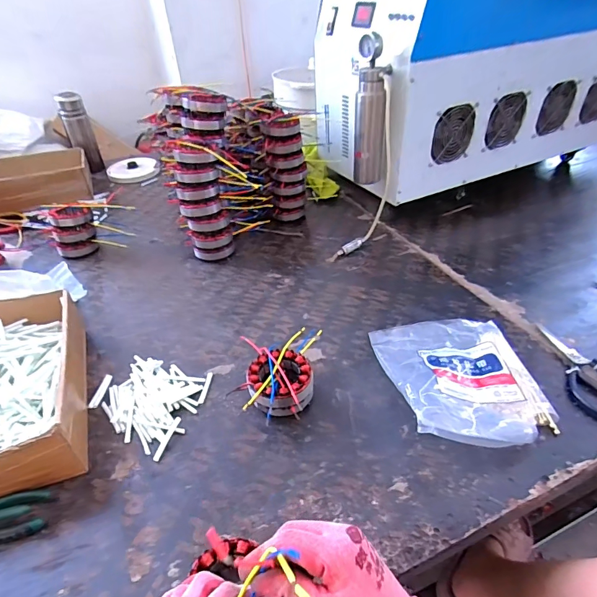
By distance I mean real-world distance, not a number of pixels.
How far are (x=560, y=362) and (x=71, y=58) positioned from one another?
6.670 ft

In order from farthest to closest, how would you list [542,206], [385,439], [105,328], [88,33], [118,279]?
[88,33]
[542,206]
[118,279]
[105,328]
[385,439]

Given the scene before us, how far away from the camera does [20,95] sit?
5.539 feet

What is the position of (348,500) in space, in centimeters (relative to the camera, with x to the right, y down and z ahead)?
(5.8, 23.5, 43.3)

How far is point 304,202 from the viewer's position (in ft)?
3.287

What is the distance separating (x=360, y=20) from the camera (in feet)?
2.977

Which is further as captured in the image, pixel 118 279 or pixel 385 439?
pixel 118 279

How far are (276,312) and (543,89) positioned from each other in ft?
2.687

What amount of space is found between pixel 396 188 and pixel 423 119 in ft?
0.461

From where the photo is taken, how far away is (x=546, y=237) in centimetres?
90.8

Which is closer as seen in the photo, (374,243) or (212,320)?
(212,320)

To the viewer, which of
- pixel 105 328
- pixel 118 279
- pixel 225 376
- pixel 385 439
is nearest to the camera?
pixel 385 439

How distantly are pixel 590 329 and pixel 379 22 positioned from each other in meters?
0.701

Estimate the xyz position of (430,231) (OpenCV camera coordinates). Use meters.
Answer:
(0.305, -0.147, 0.948)

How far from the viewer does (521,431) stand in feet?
1.582

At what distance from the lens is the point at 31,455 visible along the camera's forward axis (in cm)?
42.0

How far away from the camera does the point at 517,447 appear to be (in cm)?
47.9

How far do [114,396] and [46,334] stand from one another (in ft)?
0.615

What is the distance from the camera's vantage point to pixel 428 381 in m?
0.511

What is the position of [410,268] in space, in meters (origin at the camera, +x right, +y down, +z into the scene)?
(0.225, -0.054, 0.813)

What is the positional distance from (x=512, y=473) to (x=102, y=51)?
2.078 m

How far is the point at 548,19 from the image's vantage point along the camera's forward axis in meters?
0.929

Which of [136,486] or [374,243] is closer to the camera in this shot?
[136,486]
